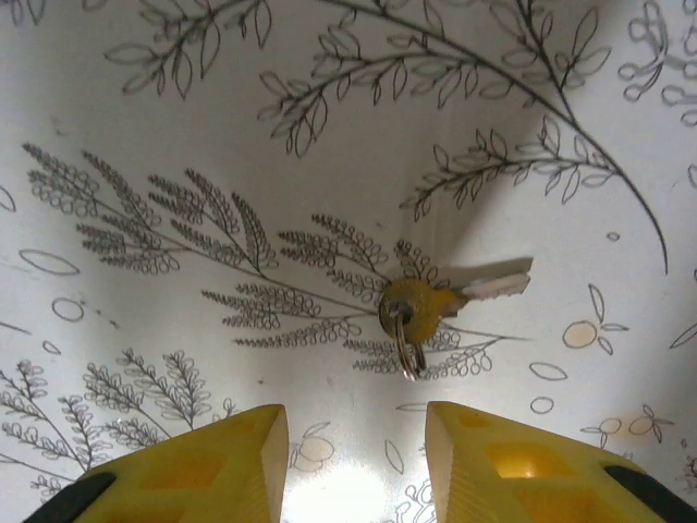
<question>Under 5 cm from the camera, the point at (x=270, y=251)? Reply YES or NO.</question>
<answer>NO.</answer>
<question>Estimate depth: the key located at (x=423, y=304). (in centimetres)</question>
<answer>9.6</answer>
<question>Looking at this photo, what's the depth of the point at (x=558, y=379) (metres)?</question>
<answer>0.108</answer>
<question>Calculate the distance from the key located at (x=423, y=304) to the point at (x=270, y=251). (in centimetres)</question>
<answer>3.6</answer>
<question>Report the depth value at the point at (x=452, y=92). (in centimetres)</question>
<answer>7.8</answer>
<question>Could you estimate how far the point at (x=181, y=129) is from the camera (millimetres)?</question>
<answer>77</answer>
